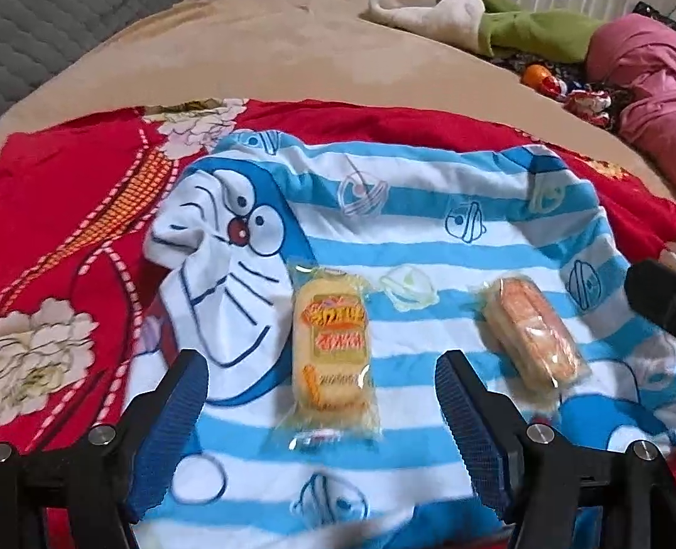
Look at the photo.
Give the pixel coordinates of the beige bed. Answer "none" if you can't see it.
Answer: (269, 56)
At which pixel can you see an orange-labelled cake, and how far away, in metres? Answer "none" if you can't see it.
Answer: (533, 332), 0.207 m
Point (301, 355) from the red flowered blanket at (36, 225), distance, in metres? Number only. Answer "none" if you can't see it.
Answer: 0.240
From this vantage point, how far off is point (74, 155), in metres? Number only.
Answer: 0.309
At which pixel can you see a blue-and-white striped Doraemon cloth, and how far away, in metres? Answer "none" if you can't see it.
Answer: (426, 225), 0.285 m
